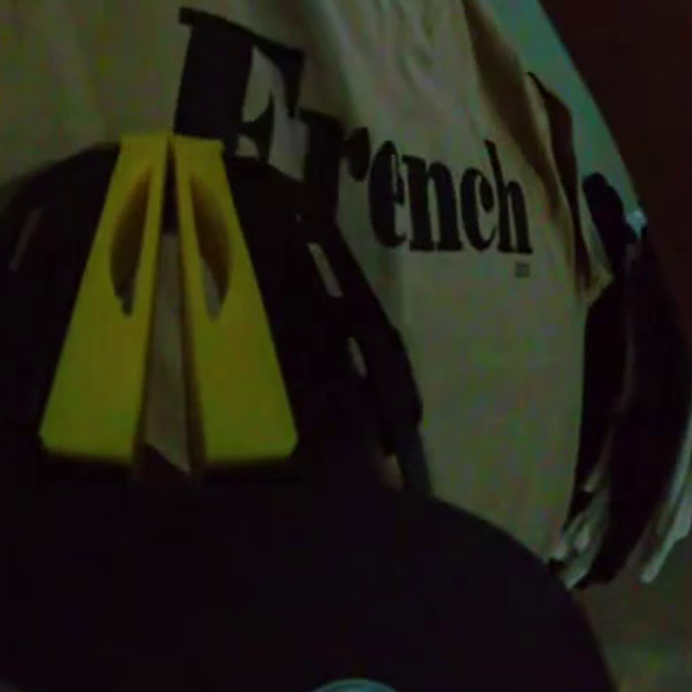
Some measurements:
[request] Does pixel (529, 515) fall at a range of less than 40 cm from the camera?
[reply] no
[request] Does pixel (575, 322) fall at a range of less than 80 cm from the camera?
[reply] yes
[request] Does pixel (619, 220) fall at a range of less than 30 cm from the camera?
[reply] no
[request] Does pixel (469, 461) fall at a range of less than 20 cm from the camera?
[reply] no
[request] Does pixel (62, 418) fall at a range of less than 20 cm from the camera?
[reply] yes
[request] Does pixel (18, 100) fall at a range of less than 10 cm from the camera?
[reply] no
